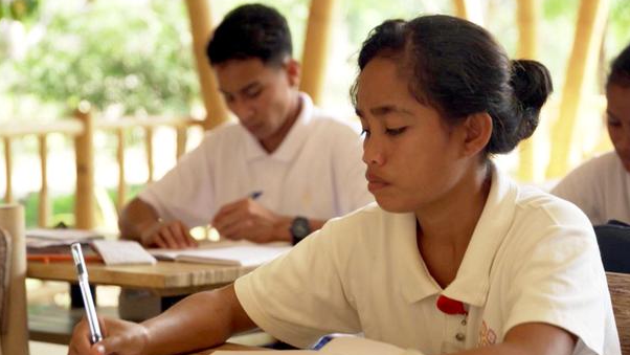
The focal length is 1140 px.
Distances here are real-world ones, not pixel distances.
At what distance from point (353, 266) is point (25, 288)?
968mm

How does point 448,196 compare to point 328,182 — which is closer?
point 448,196

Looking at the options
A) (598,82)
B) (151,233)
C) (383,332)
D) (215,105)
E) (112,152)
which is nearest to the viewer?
(383,332)

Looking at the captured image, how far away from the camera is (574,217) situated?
1.55 metres

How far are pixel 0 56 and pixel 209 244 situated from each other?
7.87 m

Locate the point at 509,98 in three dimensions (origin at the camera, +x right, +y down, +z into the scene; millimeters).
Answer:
(277, -112, 1635)

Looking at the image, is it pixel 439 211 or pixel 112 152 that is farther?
pixel 112 152

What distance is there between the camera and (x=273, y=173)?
336 cm

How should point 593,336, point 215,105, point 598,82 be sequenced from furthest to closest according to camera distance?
point 598,82 → point 215,105 → point 593,336

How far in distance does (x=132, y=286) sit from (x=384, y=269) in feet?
2.90

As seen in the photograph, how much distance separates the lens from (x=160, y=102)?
10.5 m

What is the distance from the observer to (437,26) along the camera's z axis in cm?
160

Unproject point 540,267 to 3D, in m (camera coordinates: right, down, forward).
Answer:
(0.29, 0.12, 1.47)

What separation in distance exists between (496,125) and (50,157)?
32.5 feet

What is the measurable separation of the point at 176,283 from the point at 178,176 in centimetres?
115

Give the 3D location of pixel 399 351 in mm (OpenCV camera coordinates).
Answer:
(116, 238, 1567)

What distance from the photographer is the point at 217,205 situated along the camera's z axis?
3.54m

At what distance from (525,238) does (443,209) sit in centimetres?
16

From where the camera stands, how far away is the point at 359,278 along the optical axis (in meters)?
1.78

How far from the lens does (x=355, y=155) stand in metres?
3.28

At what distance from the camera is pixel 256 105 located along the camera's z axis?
3.21m

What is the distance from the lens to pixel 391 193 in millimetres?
1605

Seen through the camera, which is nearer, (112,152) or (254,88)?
(254,88)
